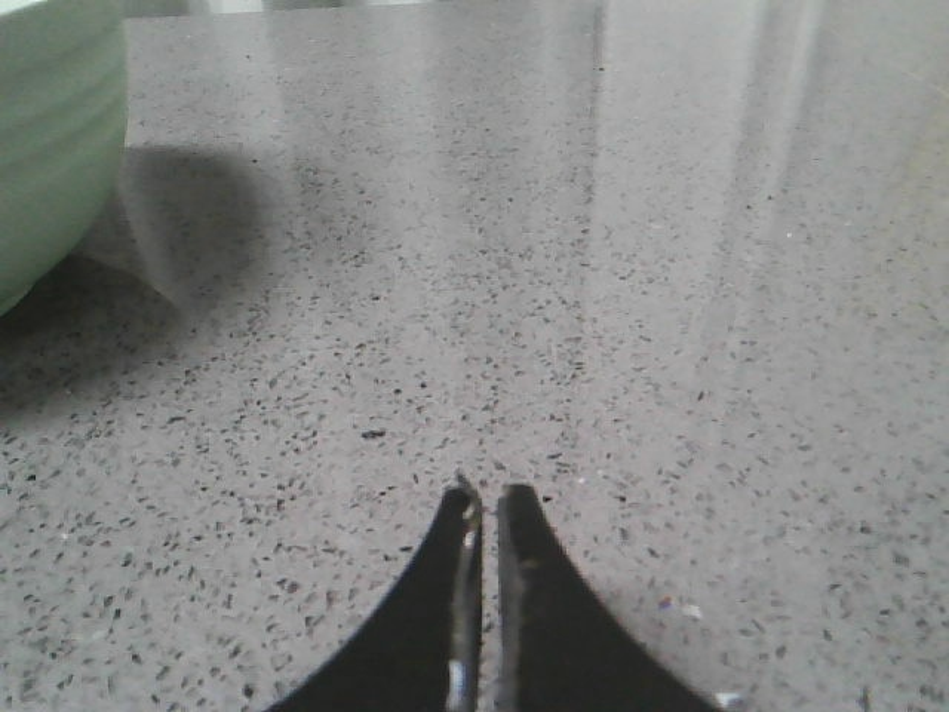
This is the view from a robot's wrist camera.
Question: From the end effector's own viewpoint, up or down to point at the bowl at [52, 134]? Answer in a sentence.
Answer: I'd say up.

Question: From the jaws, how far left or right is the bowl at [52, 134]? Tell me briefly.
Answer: Roughly 4.3 inches to the left.

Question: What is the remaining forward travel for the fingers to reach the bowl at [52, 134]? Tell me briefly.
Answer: Close to 3.9 inches.

